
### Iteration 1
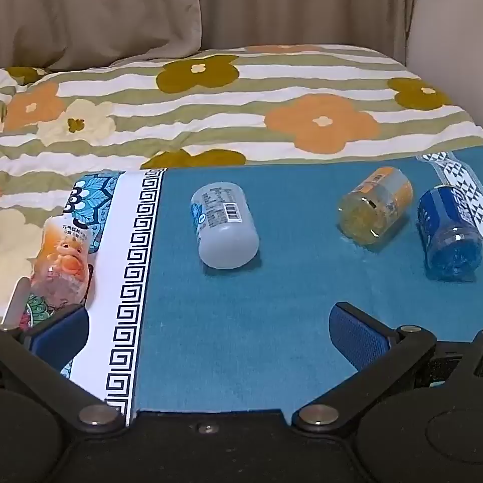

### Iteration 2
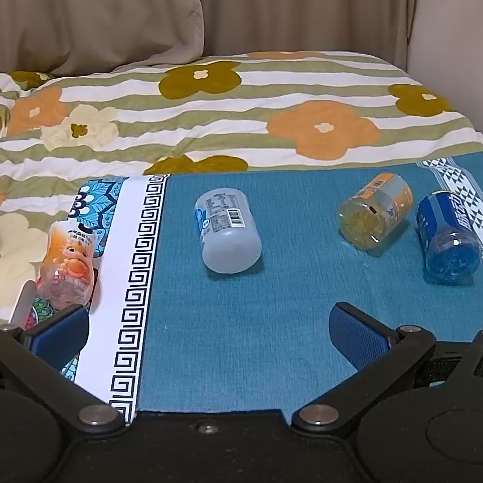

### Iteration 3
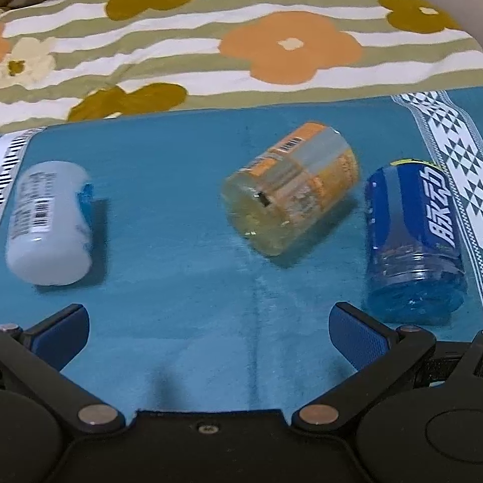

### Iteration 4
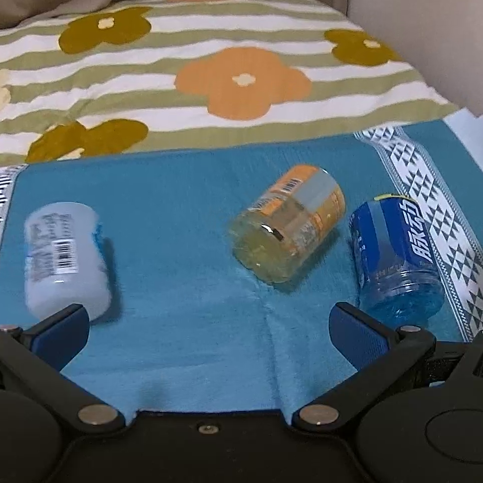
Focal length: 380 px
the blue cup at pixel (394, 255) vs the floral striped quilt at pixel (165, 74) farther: The floral striped quilt
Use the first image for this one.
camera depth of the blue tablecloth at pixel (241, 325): 334 millimetres
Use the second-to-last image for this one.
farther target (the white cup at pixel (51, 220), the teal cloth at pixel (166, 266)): The teal cloth
